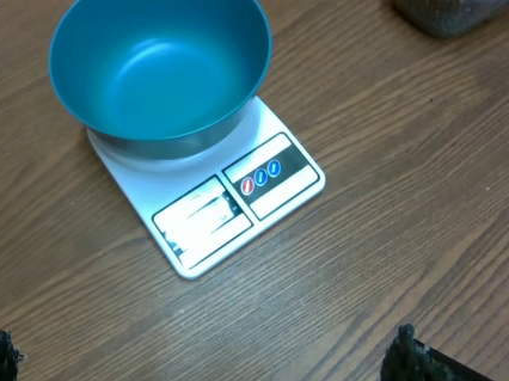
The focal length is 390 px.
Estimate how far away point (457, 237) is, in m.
0.325
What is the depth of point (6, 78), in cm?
41.9
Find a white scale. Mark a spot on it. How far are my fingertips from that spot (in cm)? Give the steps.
Where the fingertips would meet: pixel (200, 353), depth ≈ 9.5 cm
White scale: pixel (209, 197), depth ≈ 33.0 cm
Ahead = object depth - fingertip depth = 33.0 - 9.5 = 23.5 cm
Right of the fingertips ≈ 0.5 cm
Down from the fingertips ≈ -4.9 cm
Total distance = √(ahead² + right² + down²) = √(23.5² + 0.5² + (-4.9)²) = 24.0 cm
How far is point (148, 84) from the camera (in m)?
0.353
